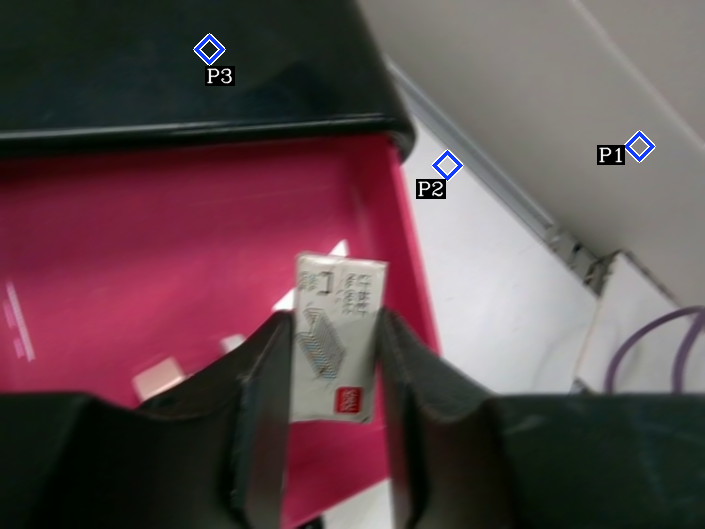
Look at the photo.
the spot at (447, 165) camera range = 0.451 m
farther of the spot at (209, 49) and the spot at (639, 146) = the spot at (639, 146)
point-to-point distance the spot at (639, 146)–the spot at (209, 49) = 0.430 m
